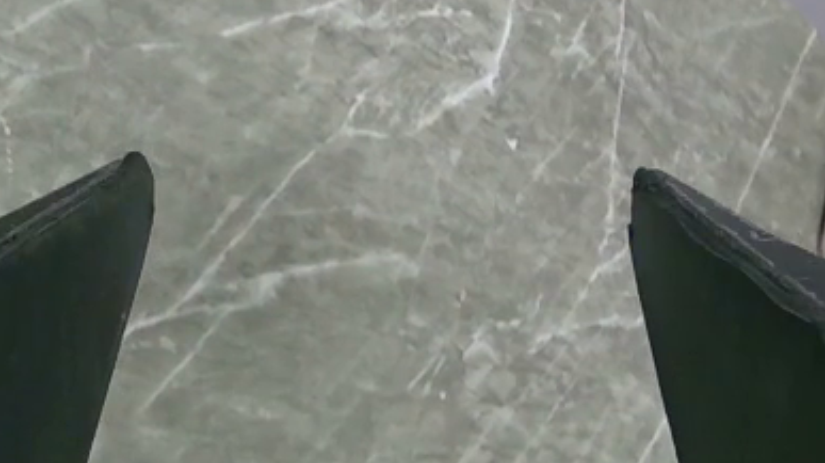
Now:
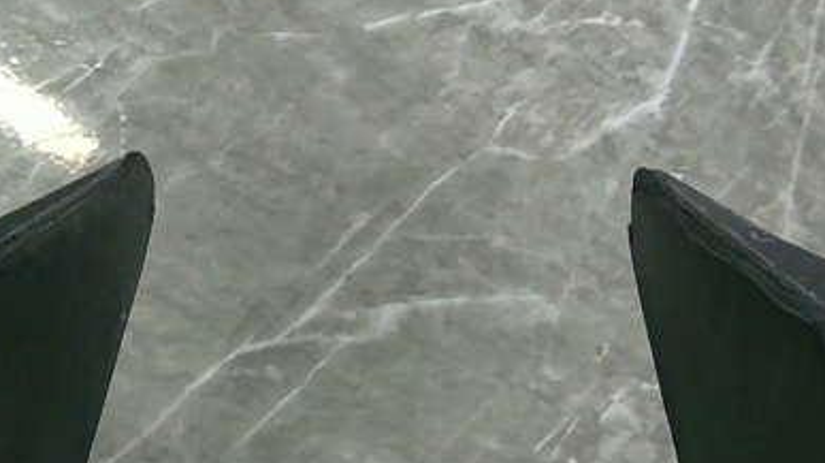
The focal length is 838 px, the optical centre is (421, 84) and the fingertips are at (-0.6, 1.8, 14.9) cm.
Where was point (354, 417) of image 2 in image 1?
[244, 375]
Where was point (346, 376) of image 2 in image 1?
[233, 340]
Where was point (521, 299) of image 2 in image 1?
[384, 259]
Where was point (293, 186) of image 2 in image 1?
[169, 178]
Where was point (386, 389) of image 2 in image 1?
[271, 347]
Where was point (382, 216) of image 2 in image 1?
[253, 198]
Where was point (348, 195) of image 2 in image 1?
[220, 182]
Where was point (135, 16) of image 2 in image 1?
[10, 39]
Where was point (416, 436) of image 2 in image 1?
[301, 386]
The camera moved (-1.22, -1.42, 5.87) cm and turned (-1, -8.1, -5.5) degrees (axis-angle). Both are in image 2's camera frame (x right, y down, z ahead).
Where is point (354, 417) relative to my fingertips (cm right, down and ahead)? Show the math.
Same point in image 1: (244, 375)
Lens distortion: small
Without the rotation = (244, 375) rotated by (1, 8.1, 5.5) degrees = (340, 340)
Parallax in y = 340 − 417 = -77 px
Pixels from centre = 340 − 84 = 256 px
Depth = (focal length × move down − pixels from centre × move ahead) / parallax = (838 × (-1.42) − 256 × 5.87) / (-77) = (-1189.96 − 1502.72) / (-77) = -2692.68 / (-77) = 35.0 cm
Right of the camera = (x − centre x) × depth / focal length = (354 − 421) × 35.0 / 838 = -2.8 cm
Down from the camera = (y − centre y) × depth / focal length = (417 − 84) × 35.0 / 838 = 13.9 cm
From the fingertips = (right, down, depth) − fingertips = (-2.8, 13.9, 35.0) − (-0.6, 1.8, 14.9) = (-2.2, 12.1, 20.1) cm
Between the fingers? no
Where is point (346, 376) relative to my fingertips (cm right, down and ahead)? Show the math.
Same point in image 1: (233, 340)
Lens distortion: small
Without the rotation = (233, 340) rotated by (1, 8.1, 5.5) degrees = (333, 305)
Parallax in y = 305 − 376 = -71 px
Pixels from centre = 305 − 84 = 221 px
Depth = (focal length × move down − pixels from centre × move ahead) / parallax = (838 × (-1.42) − 221 × 5.87) / (-71) = (-1189.96 − 1297.27) / (-71) = -2487.23 / (-71) = 35.0 cm
Right of the camera = (x − centre x) × depth / focal length = (346 − 421) × 35.0 / 838 = -3.1 cm
Down from the camera = (y − centre y) × depth / focal length = (376 − 84) × 35.0 / 838 = 12.2 cm
From the fingertips = (right, down, depth) − fingertips = (-3.1, 12.2, 35.0) − (-0.6, 1.8, 14.9) = (-2.5, 10.4, 20.1) cm
Between the fingers? no
